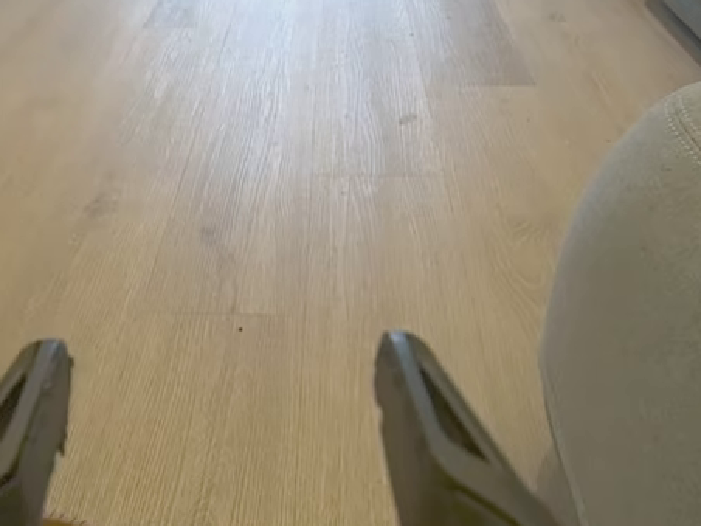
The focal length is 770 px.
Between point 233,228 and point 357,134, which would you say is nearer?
point 233,228

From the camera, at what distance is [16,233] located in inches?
37.79

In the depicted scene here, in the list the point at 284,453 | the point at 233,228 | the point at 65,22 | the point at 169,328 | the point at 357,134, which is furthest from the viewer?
the point at 65,22

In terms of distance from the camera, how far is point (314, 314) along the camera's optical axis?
0.859 meters

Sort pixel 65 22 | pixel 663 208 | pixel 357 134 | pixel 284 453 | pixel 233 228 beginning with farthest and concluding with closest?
pixel 65 22 → pixel 357 134 → pixel 233 228 → pixel 284 453 → pixel 663 208

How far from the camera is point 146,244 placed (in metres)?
0.952

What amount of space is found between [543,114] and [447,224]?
14.22 inches

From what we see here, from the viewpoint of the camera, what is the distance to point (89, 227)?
0.978 meters

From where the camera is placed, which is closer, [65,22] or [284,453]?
[284,453]

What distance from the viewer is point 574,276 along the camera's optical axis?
21.74 inches

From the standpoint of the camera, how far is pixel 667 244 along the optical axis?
0.437 meters

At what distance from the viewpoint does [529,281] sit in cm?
92.0

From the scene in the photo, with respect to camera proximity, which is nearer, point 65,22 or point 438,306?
point 438,306

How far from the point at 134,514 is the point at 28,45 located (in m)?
1.193

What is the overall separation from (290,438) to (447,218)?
0.415 m

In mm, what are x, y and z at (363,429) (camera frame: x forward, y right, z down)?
(732, 10, 154)

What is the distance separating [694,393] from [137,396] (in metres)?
0.519

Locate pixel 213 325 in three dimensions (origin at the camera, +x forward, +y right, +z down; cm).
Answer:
(83.4, -15.0, 6.9)

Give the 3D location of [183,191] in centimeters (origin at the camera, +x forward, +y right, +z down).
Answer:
(105.7, -23.3, -9.9)

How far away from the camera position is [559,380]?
0.569 meters

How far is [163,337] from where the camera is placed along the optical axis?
81.7 cm

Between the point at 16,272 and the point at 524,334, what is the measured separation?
590mm

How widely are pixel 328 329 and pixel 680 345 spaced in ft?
1.545
